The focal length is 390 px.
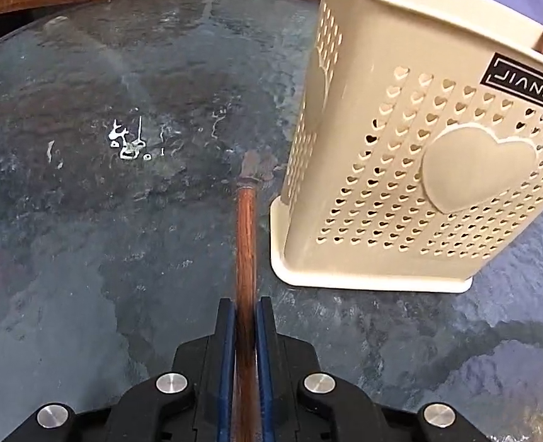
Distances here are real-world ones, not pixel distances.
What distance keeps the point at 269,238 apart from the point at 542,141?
0.16m

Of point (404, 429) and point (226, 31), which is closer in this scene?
point (404, 429)

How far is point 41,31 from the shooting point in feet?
1.15

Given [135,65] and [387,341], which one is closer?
[387,341]

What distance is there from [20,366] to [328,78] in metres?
0.19

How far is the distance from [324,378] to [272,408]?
0.01m

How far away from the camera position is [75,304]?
17.8cm

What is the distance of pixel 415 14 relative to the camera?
0.09 metres

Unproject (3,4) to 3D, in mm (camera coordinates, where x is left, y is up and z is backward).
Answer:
(426, 347, -437)

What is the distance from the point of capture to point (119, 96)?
292 millimetres

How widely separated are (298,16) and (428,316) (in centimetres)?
43.0

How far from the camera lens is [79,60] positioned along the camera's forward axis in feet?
1.05

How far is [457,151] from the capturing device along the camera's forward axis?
5.22 inches

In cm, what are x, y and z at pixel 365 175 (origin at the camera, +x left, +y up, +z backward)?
(-3.6, 1.7, -14.6)

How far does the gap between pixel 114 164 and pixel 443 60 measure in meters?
0.21

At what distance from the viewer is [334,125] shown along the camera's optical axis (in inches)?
5.12

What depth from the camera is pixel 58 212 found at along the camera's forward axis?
0.21 meters

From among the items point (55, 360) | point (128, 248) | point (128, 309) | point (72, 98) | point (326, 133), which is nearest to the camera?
point (326, 133)

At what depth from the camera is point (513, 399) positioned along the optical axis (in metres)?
0.18

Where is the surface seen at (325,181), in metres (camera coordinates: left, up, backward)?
(-0.021, 0.015, -0.150)

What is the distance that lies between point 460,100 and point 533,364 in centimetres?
19.7

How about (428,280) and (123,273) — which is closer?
(123,273)

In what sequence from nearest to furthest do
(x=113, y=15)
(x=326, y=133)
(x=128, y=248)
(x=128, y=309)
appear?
(x=326, y=133)
(x=128, y=309)
(x=128, y=248)
(x=113, y=15)
